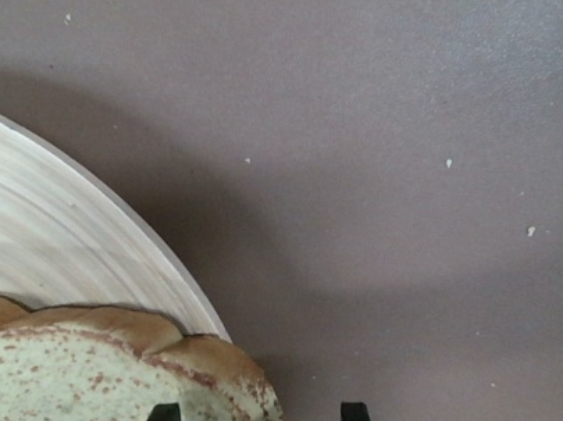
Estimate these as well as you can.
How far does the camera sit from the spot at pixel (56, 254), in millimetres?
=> 180
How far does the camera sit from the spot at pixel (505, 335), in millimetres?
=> 208
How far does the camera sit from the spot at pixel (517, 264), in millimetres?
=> 203
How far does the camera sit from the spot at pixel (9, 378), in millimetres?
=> 174
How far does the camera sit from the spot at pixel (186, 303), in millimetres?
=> 168
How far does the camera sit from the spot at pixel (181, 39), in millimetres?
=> 198
